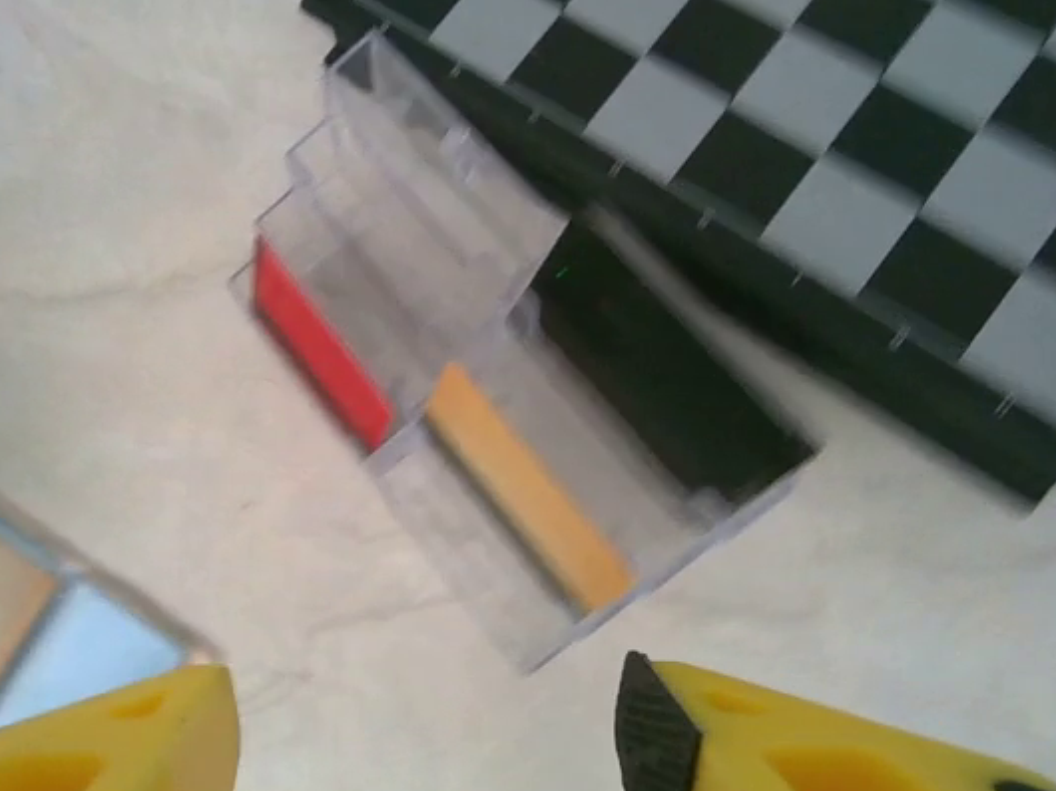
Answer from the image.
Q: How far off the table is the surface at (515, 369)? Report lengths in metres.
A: roughly 0.071 m
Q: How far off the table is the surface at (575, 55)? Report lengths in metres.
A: roughly 0.040 m
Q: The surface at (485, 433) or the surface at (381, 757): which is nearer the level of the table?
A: the surface at (381, 757)
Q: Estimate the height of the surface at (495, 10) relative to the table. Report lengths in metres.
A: roughly 0.040 m
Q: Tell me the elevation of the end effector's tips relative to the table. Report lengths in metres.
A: roughly 0.227 m
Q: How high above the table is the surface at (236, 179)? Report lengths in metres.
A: roughly 0.000 m
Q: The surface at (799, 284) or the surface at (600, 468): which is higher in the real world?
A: the surface at (600, 468)
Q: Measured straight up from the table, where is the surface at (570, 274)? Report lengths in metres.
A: roughly 0.097 m
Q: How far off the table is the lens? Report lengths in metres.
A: roughly 0.324 m
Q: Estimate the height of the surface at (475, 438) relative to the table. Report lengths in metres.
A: roughly 0.058 m
